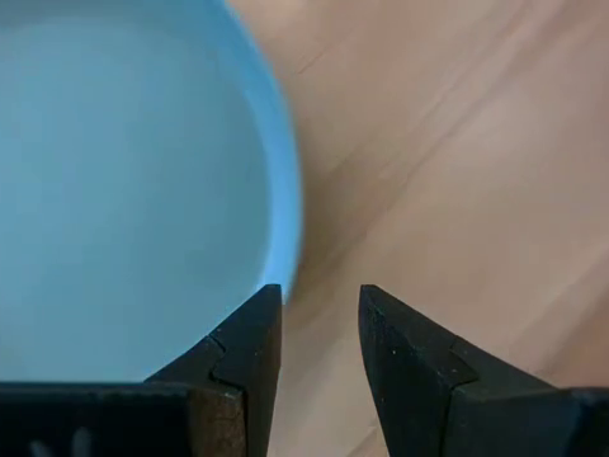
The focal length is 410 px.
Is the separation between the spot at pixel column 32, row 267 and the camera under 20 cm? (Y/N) Y
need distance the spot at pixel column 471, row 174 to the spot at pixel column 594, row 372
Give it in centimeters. They're about 8 cm apart.
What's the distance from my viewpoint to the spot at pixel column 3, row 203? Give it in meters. Maybe 0.15 m.
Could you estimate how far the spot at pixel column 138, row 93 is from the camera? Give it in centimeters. Roughly 14 cm from the viewpoint.
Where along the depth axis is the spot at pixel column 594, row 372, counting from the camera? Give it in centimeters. Close to 15 cm.
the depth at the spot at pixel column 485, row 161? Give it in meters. Close to 0.14 m.
